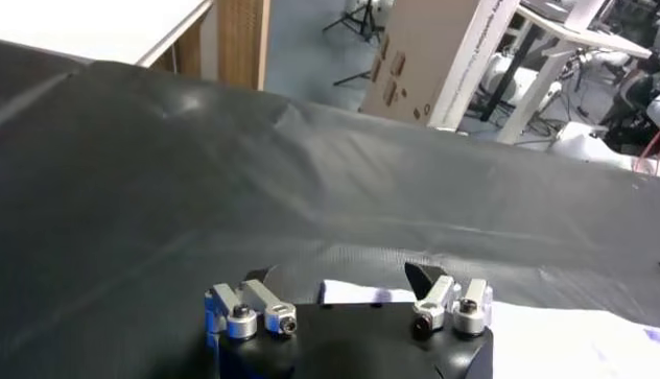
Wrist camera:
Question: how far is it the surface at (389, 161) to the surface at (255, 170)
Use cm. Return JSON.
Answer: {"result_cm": 13.8}

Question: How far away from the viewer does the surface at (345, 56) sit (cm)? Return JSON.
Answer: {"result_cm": 268.1}

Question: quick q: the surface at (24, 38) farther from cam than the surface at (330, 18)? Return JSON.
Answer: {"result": false}

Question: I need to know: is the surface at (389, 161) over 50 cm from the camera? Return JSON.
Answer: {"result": false}

